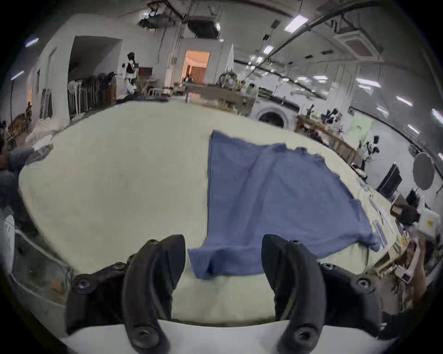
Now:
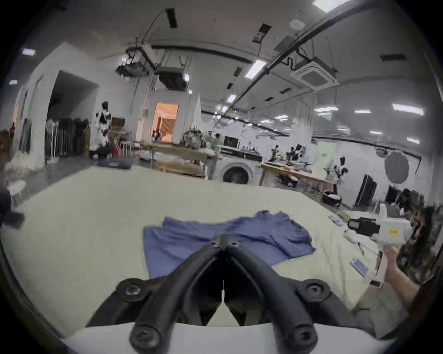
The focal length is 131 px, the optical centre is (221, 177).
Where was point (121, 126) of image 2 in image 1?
[149, 75]
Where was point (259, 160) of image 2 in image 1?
[296, 110]
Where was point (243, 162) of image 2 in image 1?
[279, 108]
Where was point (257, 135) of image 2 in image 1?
[292, 91]
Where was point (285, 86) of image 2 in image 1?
[327, 48]
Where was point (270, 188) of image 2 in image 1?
[305, 137]
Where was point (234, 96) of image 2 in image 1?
[271, 48]
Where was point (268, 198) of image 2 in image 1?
[304, 143]
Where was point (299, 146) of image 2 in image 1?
[335, 110]
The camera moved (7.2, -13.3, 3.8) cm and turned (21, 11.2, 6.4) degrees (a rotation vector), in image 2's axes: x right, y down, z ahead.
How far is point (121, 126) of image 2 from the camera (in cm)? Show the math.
In image 1: (149, 75)
Lens distortion: too large to triangulate
Depth ≈ 404.0 cm
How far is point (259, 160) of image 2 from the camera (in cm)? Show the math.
In image 1: (296, 110)
Lens distortion: too large to triangulate
Depth ≈ 167.9 cm
